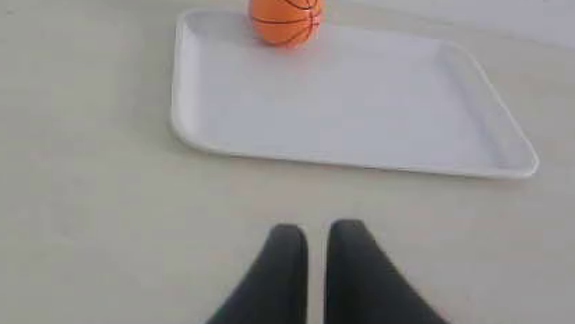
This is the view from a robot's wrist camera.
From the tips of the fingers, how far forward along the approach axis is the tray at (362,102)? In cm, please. Estimated 39.2 cm.
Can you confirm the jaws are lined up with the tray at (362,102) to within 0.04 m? No
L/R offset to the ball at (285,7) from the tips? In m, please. 0.026 m left, approximately.
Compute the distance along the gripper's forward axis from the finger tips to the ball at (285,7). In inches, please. About 16.8 in along the axis.
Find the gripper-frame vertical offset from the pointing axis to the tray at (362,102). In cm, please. Move 9.9 cm down.
